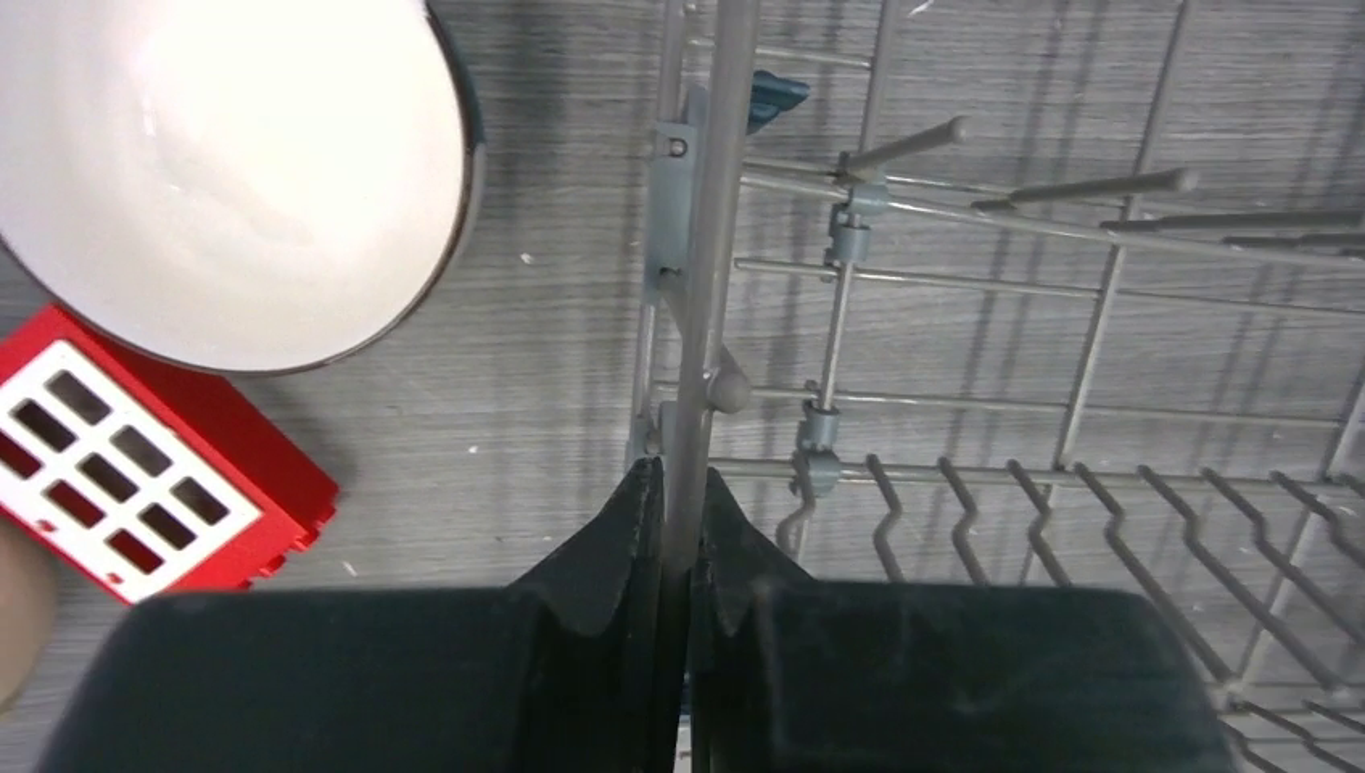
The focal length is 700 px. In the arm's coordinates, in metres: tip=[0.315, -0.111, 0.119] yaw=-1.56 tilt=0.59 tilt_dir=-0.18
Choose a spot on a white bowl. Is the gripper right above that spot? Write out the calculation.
White bowl: pixel (243, 160)
Spot straight below the gripper: (638, 358)
Offset right in the picture ≈ -0.095 m
Offset up in the picture ≈ 0.065 m
Picture right, in the arm's axes = (cos(yaw), sin(yaw)) = (cos(-1.56), sin(-1.56)) = (0.011, -1.000)
Picture up, in the arm's axes = (-sin(yaw), cos(yaw)) = (1.000, 0.011)
Move = offset right × picture right + offset up × picture up = -0.095 × (0.011, -1.000) + 0.065 × (1.000, 0.011) = (0.064, 0.096) m
Goal = tip + move = (0.315, -0.111) + (0.064, 0.096) = (0.379, -0.015) m
Length of the move = √(0.064² + 0.096²) = 0.115 m
Lined up (within 0.02 m)? 0.115 ≥ 0.02, so no
